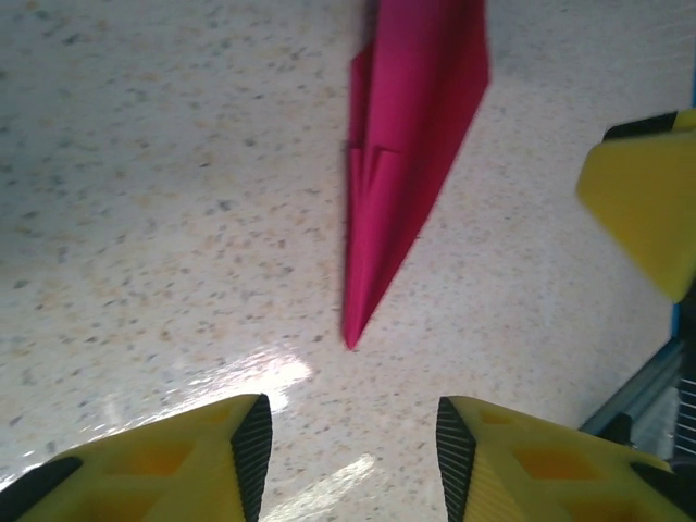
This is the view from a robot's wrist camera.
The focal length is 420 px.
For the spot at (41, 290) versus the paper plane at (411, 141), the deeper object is the paper plane at (411, 141).
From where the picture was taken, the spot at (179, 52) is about 14 centimeters away.
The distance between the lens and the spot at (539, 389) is 34 centimeters.
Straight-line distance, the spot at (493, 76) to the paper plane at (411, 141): 9 centimeters.
